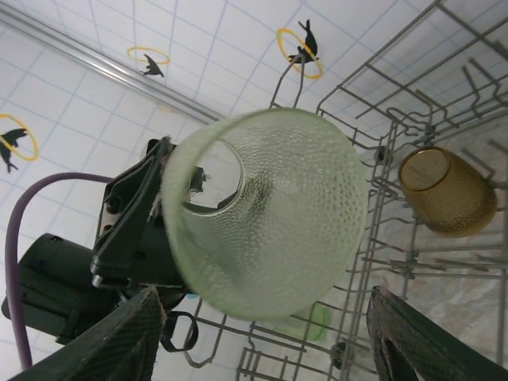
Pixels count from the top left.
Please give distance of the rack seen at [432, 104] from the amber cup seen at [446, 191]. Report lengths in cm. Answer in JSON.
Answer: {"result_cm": 25.1}
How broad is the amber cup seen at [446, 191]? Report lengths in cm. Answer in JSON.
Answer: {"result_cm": 6.9}
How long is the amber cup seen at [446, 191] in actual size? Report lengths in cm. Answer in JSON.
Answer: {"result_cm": 9.8}
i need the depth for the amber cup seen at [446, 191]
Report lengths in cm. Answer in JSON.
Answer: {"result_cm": 27.3}
